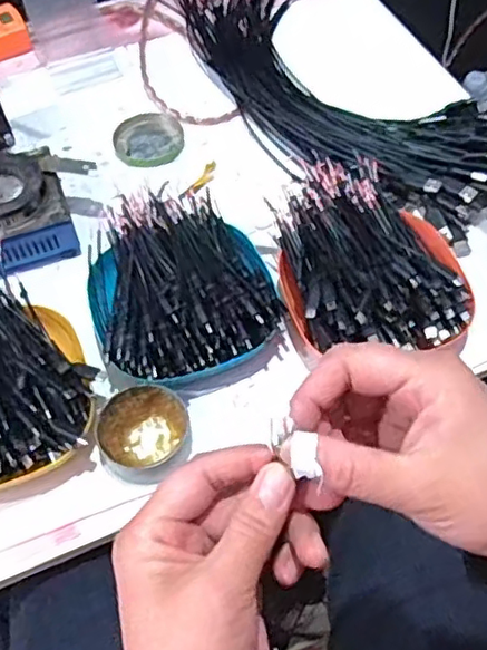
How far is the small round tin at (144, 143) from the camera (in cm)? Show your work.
Edges: (112, 140), (184, 140)
True size ≈ 7.0 cm
Size in pixels = 184 − 112 = 72 px
Focal length ≈ 680 px
Distance from the camera = focal length × true size / size in pixels = 680 × 7.0 / 72 = 66.1 cm
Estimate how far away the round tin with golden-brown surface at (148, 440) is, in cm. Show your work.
Edges: (141, 385), (141, 484)
True size ≈ 7.0 cm
Size in pixels = 484 − 385 = 99 px
Distance from the camera = focal length × true size / size in pixels = 680 × 7.0 / 99 = 48.1 cm
